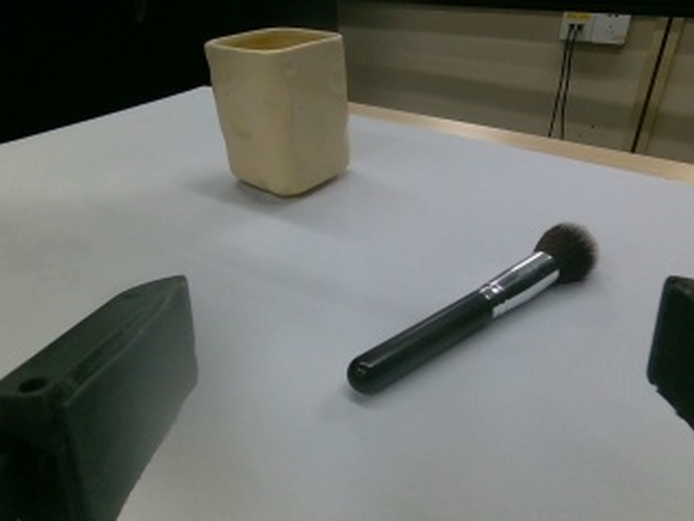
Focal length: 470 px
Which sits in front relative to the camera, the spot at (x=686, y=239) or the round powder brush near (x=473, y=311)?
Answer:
round powder brush near (x=473, y=311)
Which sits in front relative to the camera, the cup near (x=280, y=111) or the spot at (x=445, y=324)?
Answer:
spot at (x=445, y=324)
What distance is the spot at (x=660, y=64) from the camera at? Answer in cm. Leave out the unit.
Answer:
119.3
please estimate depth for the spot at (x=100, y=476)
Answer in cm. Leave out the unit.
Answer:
6.4
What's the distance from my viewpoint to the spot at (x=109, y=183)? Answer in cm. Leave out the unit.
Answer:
41.7
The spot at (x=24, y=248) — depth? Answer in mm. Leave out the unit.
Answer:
333
